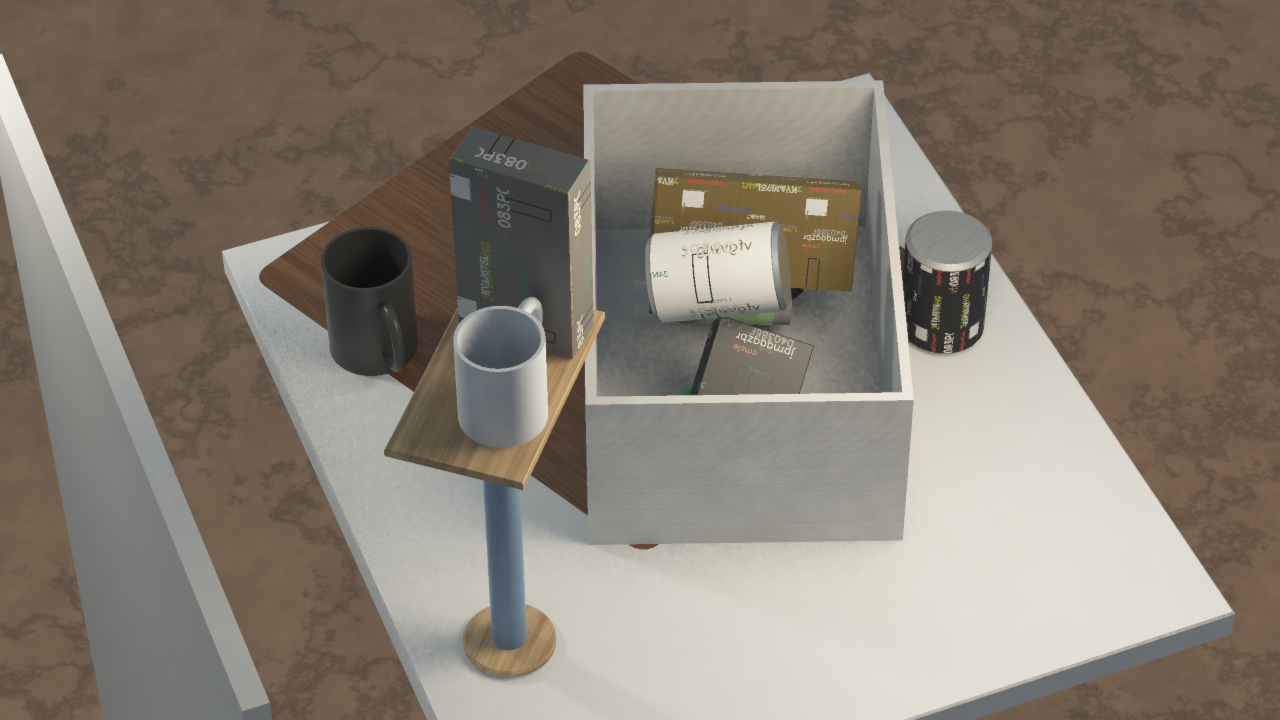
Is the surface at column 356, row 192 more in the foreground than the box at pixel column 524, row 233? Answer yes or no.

No

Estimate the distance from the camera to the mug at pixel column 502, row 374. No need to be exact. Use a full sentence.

Looking through the camera, the mug at pixel column 502, row 374 is about 8 ft away.

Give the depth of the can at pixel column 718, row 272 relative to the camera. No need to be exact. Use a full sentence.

Relative to the camera, the can at pixel column 718, row 272 sits at a depth of 9 ft.

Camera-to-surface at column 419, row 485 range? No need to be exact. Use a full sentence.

Relative to the camera, the surface at column 419, row 485 sits at a depth of 9 ft.

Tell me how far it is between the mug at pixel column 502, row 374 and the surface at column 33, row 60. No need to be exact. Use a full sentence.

The mug at pixel column 502, row 374 and the surface at column 33, row 60 are 8 ft apart.

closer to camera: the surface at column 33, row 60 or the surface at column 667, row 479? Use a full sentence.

Of the surface at column 33, row 60 and the surface at column 667, row 479, the camera is closer to the surface at column 667, row 479.

